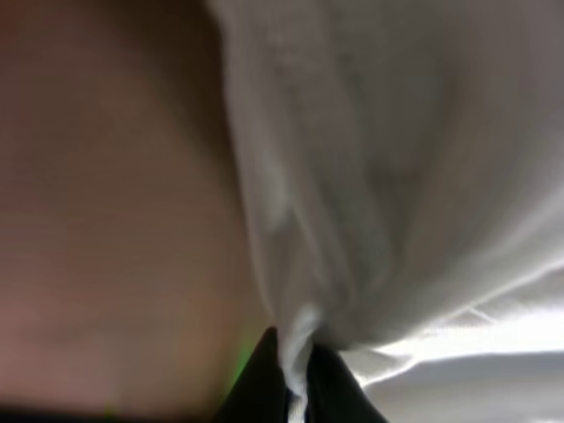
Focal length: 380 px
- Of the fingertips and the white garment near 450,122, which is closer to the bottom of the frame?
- The fingertips are closer to the bottom edge than the white garment near 450,122.
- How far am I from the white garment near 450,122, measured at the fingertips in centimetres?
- 6.3 centimetres, roughly.
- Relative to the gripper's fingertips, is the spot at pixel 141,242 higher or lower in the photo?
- In the photo, the spot at pixel 141,242 appears higher than the gripper's fingertips.
